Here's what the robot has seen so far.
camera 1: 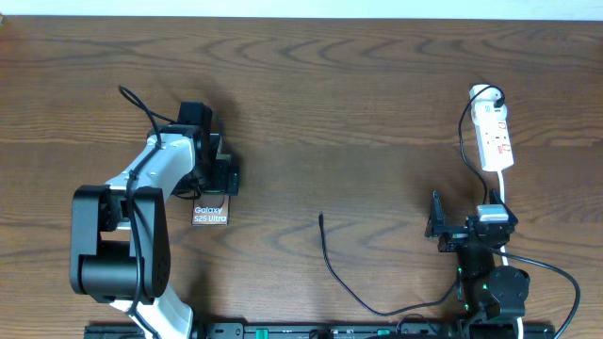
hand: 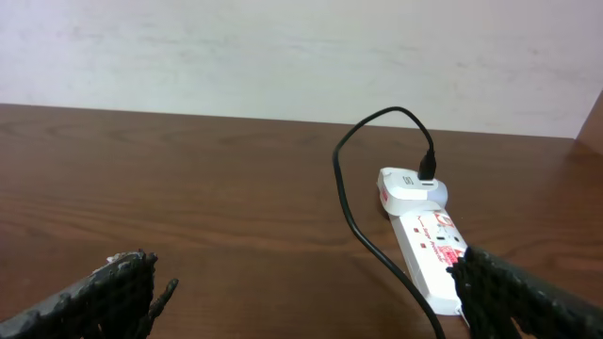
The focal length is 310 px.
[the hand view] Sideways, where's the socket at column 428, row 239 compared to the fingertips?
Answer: right by 5.2 in
